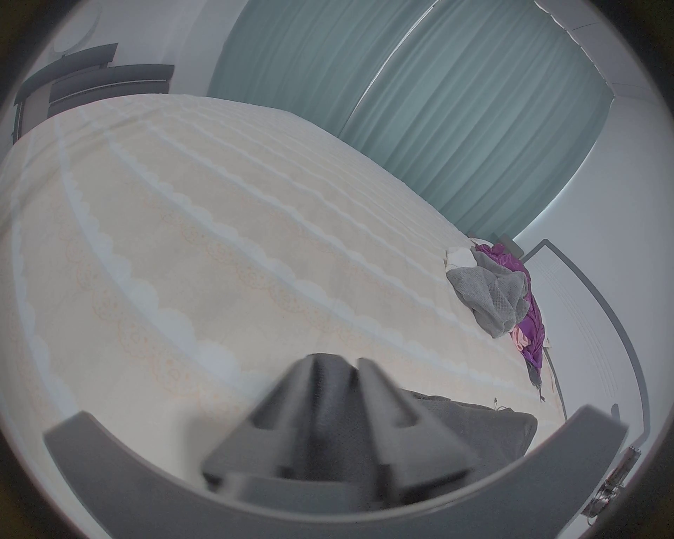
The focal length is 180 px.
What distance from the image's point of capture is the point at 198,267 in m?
0.102

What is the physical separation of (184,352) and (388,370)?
136mm

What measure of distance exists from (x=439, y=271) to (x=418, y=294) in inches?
5.36

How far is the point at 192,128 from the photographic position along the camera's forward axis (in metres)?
0.214

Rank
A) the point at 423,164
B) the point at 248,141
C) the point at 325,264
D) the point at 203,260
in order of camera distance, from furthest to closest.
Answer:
1. the point at 423,164
2. the point at 248,141
3. the point at 325,264
4. the point at 203,260

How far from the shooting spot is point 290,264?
0.145 m

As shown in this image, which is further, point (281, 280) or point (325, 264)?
point (325, 264)

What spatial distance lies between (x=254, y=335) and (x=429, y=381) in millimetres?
150

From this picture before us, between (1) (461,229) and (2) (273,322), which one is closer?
(2) (273,322)

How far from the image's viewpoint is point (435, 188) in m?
1.241

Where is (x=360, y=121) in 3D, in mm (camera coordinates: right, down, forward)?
(181, -1105, 1125)

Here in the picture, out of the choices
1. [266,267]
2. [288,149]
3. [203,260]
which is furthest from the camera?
[288,149]

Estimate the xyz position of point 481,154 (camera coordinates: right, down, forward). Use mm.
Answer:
(1065, -845, 963)

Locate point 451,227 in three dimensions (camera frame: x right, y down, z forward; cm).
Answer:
(61.7, -22.8, 86.5)

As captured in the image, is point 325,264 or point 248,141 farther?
point 248,141

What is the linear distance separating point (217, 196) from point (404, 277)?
0.233 m

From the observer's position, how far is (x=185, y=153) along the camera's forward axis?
16.7 cm

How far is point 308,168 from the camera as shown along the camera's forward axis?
12.35 inches

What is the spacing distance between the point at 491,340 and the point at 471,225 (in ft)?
4.736

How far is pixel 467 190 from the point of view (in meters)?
1.158

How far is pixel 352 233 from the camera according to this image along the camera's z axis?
0.757 ft

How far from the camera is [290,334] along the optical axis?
0.108m

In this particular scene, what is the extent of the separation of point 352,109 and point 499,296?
1.500m
